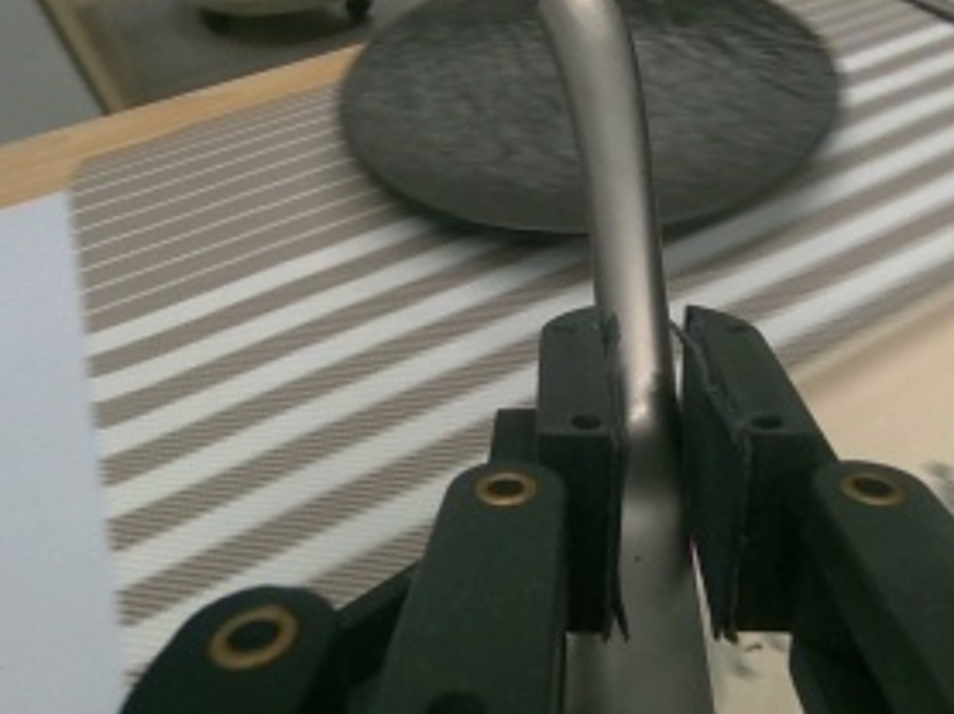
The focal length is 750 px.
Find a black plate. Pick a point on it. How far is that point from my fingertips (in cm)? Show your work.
Where the fingertips would meet: at (631, 377), depth ≈ 11.4 cm
Black plate: at (451, 101), depth ≈ 31.5 cm
Ahead = object depth − fingertip depth = 31.5 − 11.4 = 20.1 cm
Right of the fingertips ≈ -5.9 cm
Down from the fingertips ≈ -10.4 cm
Total distance = √(ahead² + right² + down²) = √(20.1² + (-5.9)² + (-10.4)²) = 23.4 cm
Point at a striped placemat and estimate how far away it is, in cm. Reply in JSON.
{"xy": [310, 324], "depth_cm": 25.0}
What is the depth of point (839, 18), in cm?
38.1
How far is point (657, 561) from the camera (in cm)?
9.1
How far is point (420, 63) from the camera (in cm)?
32.8
